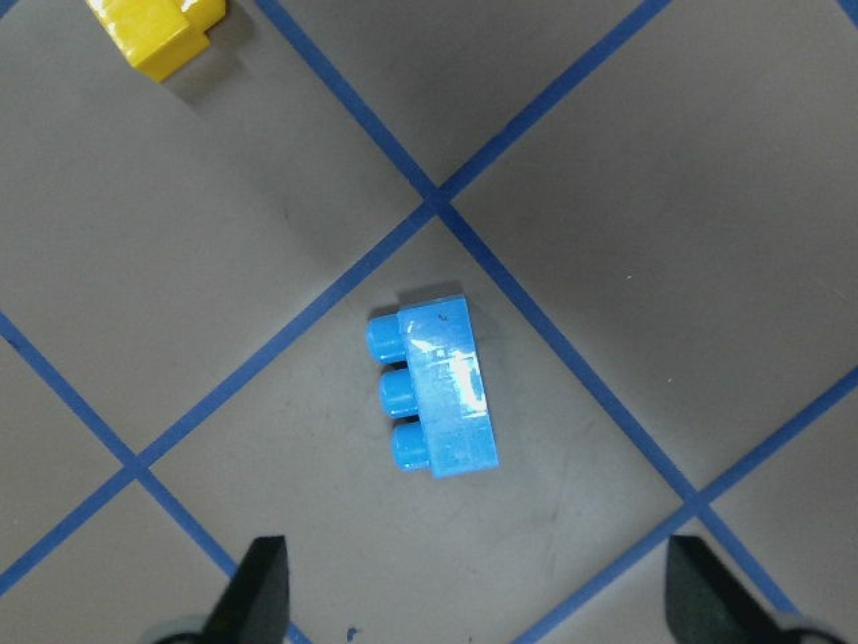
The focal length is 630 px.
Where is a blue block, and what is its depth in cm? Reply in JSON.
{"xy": [426, 336], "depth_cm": 32.8}
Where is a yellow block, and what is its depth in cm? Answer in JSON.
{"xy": [158, 34], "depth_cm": 30.9}
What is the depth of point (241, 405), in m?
0.367
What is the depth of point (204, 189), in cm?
34.5
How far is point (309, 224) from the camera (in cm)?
34.7
